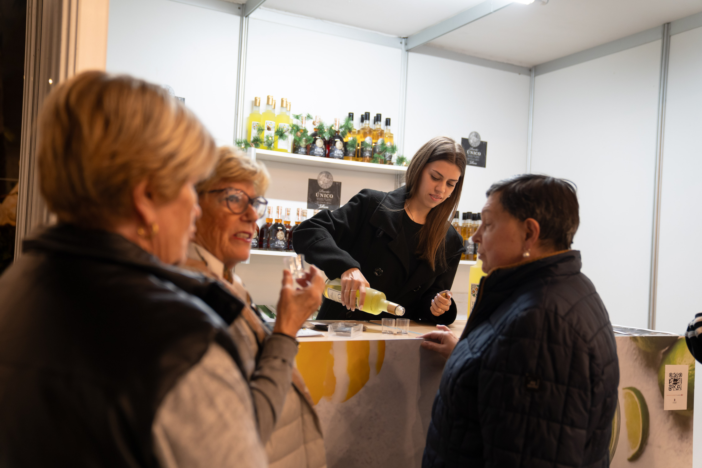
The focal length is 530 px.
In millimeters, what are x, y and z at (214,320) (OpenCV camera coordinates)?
(-154, 97, 597)

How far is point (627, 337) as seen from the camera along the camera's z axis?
1729mm

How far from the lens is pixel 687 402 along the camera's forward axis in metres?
1.85

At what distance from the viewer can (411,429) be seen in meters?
1.53

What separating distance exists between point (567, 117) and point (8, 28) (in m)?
3.64

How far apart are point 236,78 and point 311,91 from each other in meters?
0.50

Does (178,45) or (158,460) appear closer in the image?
(158,460)

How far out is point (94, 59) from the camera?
4.29 ft

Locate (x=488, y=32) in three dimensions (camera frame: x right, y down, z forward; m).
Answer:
(0.95, -1.39, 3.65)

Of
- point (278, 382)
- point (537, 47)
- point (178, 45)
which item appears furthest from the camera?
point (537, 47)

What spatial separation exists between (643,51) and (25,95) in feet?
11.7

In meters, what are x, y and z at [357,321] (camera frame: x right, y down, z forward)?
(0.02, 0.30, 1.82)

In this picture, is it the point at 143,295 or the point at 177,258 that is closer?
the point at 143,295

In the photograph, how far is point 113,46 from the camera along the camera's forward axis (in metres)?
3.05

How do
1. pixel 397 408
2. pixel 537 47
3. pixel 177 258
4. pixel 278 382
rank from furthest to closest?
pixel 537 47
pixel 397 408
pixel 278 382
pixel 177 258

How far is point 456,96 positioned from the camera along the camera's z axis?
4035mm

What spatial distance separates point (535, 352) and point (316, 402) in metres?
0.61

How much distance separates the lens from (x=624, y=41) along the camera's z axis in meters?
3.59

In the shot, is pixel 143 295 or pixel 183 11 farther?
pixel 183 11

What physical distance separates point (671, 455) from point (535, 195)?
1.24 m

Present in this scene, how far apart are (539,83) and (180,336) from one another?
4.25 metres

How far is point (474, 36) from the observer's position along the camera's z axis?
12.3 feet

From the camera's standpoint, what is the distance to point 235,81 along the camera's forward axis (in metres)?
3.32
